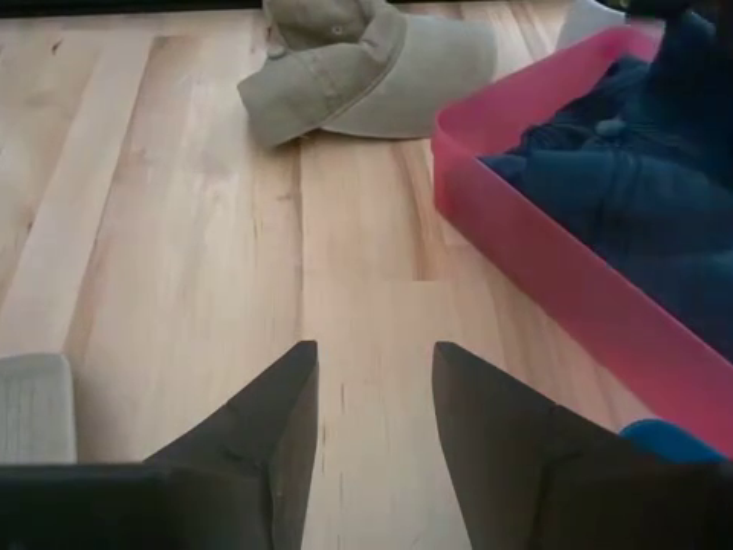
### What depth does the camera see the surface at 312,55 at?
Roughly 35.2 centimeters from the viewpoint.

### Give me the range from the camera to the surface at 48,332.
Approximately 27.6 centimeters.

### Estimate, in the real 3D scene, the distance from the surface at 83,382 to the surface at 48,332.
Just about 4.3 centimeters.

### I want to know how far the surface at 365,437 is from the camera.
Maybe 25.1 centimeters.

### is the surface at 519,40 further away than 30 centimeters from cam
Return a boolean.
true

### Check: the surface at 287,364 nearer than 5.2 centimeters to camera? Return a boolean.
false

